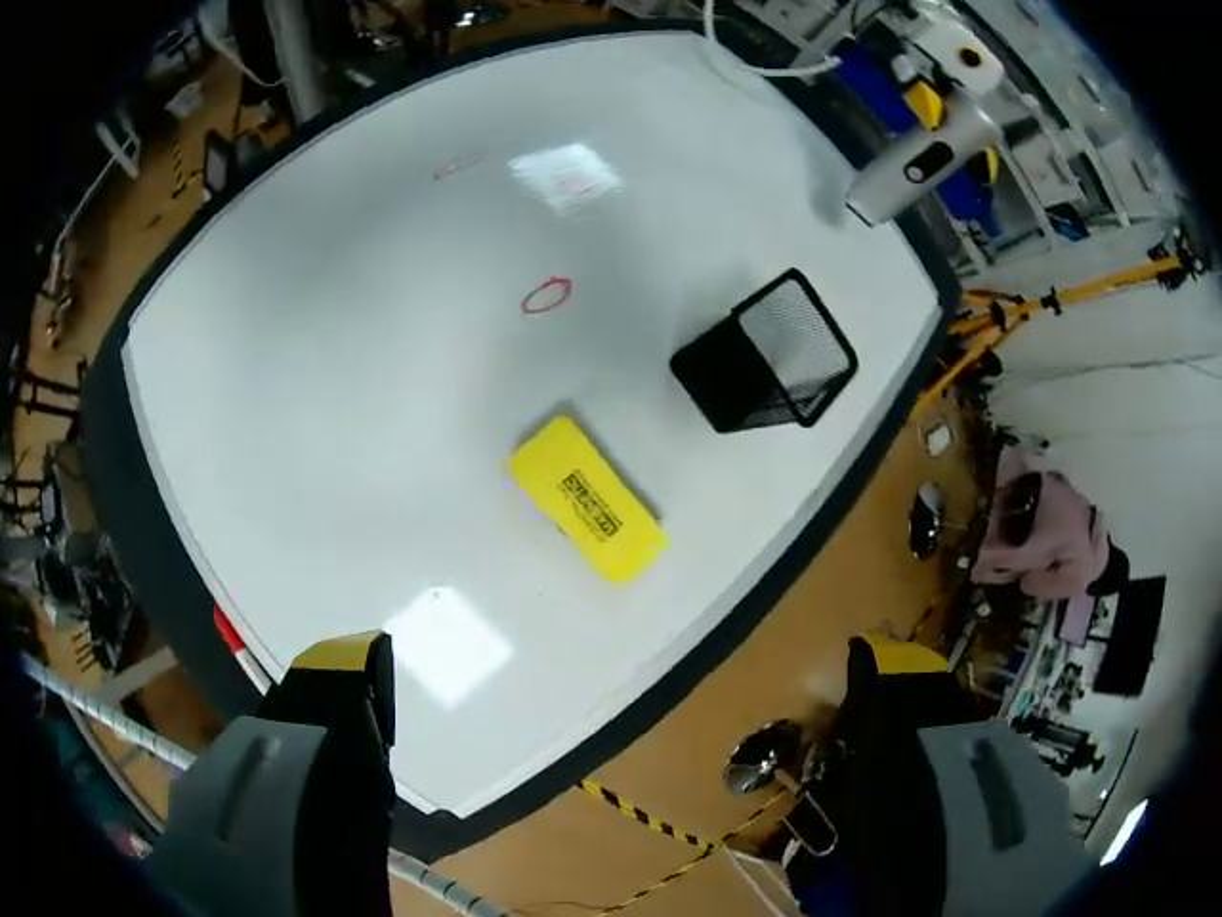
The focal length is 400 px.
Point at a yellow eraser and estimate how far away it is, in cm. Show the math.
Location: (558, 467)
Edges: (533, 438), (644, 567)
Apparent size = √((644 − 533)² + (567 − 438)²) = 170 px
True size ≈ 10.8 cm
Distance from the camera = focal length × true size ÷ apparent size = 400 × 10.8 ÷ 170 = 25.4 cm
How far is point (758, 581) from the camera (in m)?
0.310
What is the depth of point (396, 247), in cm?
23.6
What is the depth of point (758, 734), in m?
1.216
